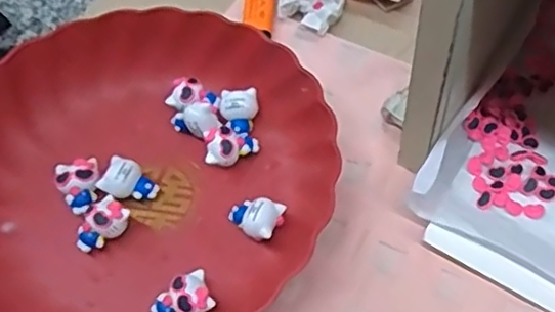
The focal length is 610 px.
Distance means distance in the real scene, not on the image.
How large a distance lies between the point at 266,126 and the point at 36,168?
0.16m

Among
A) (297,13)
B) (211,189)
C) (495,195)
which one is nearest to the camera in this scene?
(495,195)

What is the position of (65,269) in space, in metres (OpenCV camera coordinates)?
(-0.130, 0.071, 0.402)

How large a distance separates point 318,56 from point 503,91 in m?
0.14

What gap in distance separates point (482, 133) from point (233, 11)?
22.8cm

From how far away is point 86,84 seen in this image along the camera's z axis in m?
0.46

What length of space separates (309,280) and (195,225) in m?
0.08

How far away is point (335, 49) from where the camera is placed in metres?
0.47

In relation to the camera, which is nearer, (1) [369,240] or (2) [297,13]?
(1) [369,240]

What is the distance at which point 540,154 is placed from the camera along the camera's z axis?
0.39 metres

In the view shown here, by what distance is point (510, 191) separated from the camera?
1.244 feet

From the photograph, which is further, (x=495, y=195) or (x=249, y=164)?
(x=249, y=164)

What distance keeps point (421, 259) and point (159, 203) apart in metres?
0.17

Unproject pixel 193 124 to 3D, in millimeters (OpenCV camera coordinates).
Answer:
(-56, -21, 427)

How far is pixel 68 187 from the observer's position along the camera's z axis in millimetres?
412

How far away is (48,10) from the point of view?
534 millimetres

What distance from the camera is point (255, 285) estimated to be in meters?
0.38

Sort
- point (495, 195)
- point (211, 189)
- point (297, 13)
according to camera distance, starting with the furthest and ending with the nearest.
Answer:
point (297, 13), point (211, 189), point (495, 195)

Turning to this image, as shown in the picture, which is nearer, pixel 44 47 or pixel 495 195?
pixel 495 195

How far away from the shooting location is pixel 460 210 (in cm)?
37.4

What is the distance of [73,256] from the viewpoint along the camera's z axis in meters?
0.40

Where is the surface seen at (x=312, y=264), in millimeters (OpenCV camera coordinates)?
(23, 68, 382)

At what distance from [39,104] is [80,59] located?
1.63 inches
